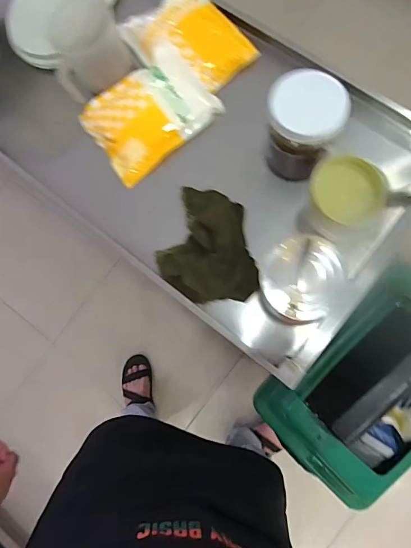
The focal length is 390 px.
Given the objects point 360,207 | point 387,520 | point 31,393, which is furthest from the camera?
point 31,393

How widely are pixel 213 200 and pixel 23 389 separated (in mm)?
1349

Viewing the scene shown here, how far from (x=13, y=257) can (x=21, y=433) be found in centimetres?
68.1

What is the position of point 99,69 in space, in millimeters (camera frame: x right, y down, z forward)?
(-158, -304, 583)

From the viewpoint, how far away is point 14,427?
1500 mm

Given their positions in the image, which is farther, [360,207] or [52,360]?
[52,360]

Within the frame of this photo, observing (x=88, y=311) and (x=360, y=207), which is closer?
(x=360, y=207)

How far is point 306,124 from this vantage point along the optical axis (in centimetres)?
46.3

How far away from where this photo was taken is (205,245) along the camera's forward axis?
54.9 cm

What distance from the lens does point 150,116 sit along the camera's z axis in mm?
587

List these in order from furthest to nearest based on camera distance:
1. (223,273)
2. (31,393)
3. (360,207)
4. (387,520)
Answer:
(31,393) > (387,520) > (223,273) > (360,207)

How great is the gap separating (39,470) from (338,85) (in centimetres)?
155.8

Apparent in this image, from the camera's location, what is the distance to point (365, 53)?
1.597 m

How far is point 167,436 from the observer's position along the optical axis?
2.264 ft

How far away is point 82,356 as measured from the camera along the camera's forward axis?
1.568 m

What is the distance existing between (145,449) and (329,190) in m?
0.481

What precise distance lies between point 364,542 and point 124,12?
1628 millimetres

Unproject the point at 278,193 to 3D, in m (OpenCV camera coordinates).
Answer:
(0.116, -0.128, 0.626)

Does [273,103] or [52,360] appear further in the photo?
[52,360]

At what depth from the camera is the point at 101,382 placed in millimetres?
1539

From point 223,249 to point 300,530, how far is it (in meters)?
1.284

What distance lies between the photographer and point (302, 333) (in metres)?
0.516

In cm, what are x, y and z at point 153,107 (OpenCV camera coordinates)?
(-7.7, -24.8, 58.5)
